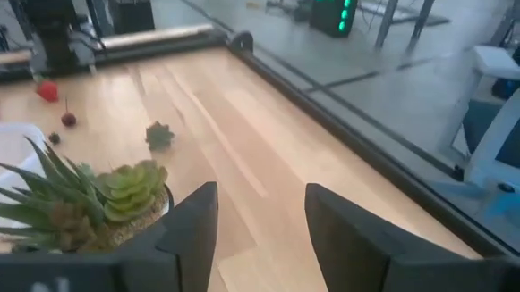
Input: If I'm looking through this camera, how far away is the plant at (91, 200)? (Unit: cm) Round it.
Output: 22
Input: gripper to the plant at (91, 200): go left or go right?
Output: left
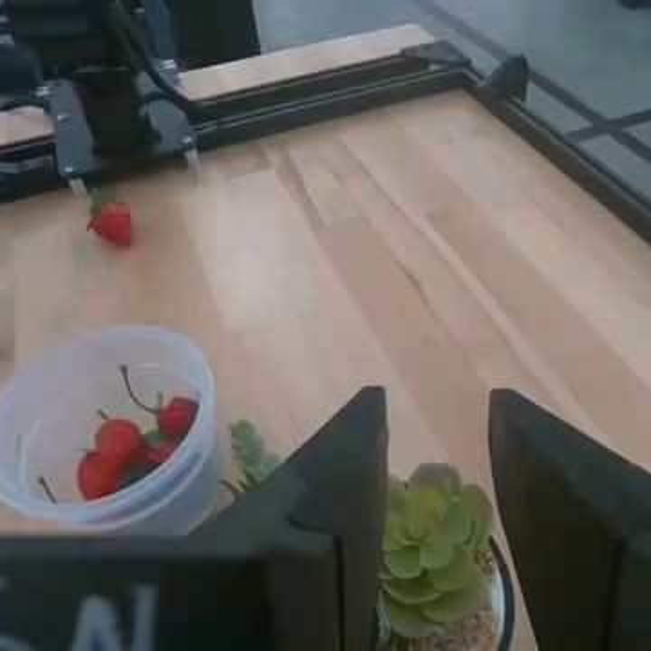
Input: If I'm looking through this camera, how far away is the dark pot at (507, 604)? (Unit: cm) Round it.
Output: 24
Input: gripper to the dark pot at (507, 604): go left or go right?
Output: right
